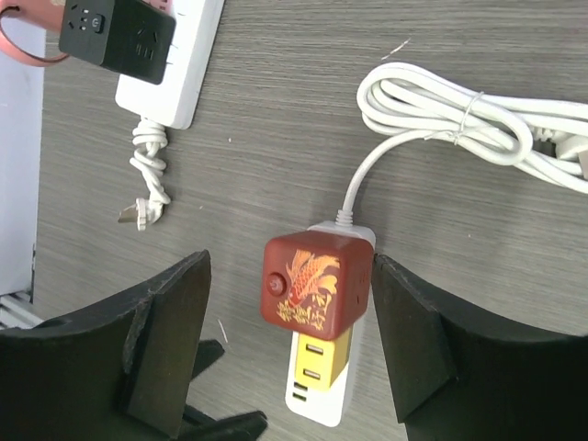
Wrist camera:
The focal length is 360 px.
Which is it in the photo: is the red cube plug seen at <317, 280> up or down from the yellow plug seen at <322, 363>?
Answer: Up.
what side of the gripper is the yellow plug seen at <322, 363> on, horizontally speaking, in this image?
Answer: Right.
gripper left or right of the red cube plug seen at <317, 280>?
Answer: Left.
